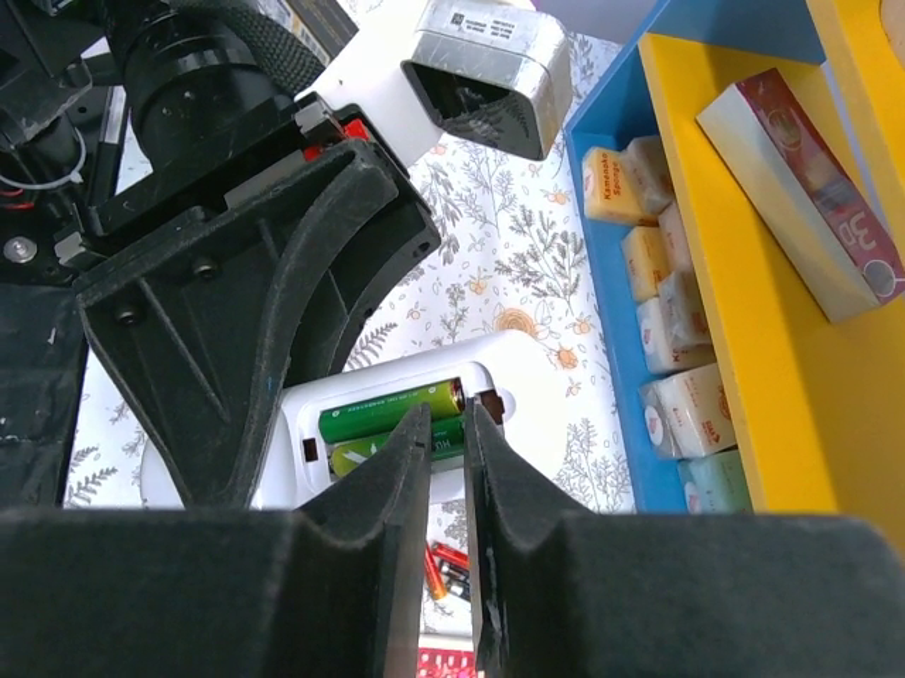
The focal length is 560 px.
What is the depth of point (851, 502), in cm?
37.7
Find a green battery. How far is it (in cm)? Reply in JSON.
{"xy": [369, 417], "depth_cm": 15.8}
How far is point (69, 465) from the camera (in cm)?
37.0
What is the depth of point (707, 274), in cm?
40.3
